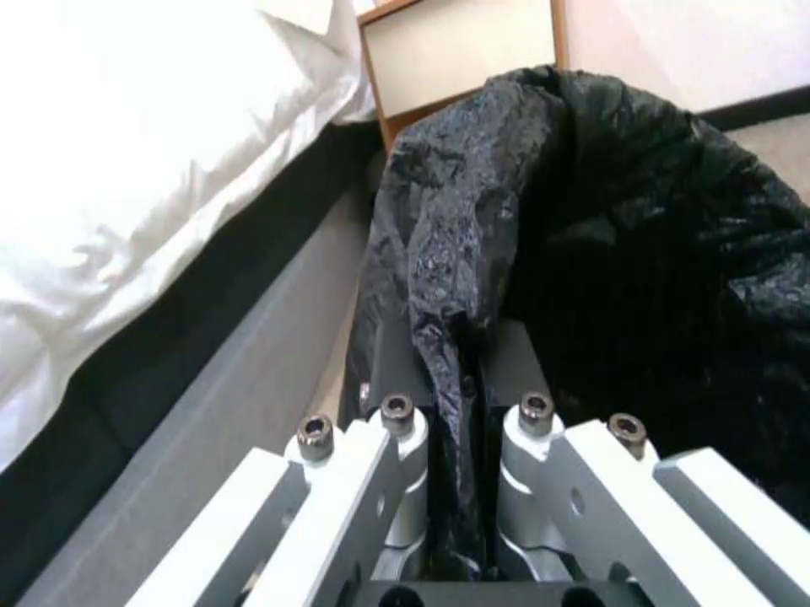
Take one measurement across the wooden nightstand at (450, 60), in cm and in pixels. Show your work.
True span ≈ 38.7 cm
Edge pixels: (370, 79), (562, 35)
Span in pixels = √((562 - 370)² + (79 - 35)²) = 197 px
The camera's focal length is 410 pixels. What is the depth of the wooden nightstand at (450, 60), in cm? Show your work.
Depth = focal length × true span / span in pixels = 410 × 38.7 / 197 = 80.5 cm
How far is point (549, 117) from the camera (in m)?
0.133
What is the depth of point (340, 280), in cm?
91.7
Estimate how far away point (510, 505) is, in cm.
9.4
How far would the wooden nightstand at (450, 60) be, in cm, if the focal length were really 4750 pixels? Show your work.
Depth = focal length × true span / span in pixels = 4750 × 38.7 / 197 = 933.1 cm
